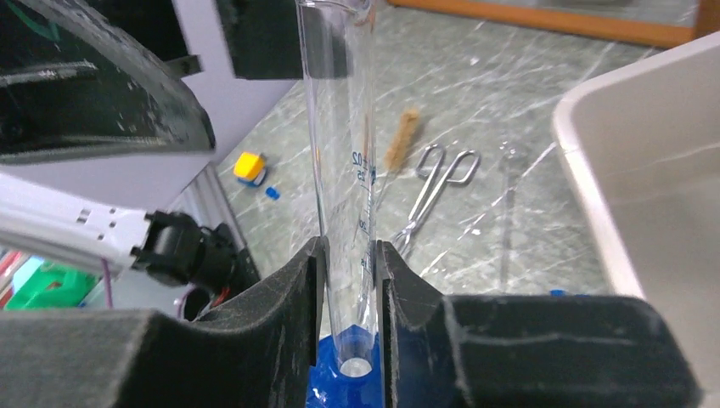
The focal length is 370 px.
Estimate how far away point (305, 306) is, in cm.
10.3
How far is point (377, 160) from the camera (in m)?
0.526
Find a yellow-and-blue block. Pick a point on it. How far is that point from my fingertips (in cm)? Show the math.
Where the fingertips would meet: pixel (352, 248), depth ≈ 14.9 cm
Yellow-and-blue block: pixel (248, 170), depth ≈ 61.7 cm
Forward = object depth - fingertip depth = 61.7 - 14.9 = 46.8 cm
Right of the fingertips ≈ -19.3 cm
Down from the fingertips ≈ -7.2 cm
Distance = √(forward² + right² + down²) = √(46.8² + (-19.3)² + (-7.2)²) = 51.1 cm
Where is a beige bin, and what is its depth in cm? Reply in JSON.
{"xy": [636, 119], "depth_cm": 25.8}
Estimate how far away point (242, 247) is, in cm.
58.6
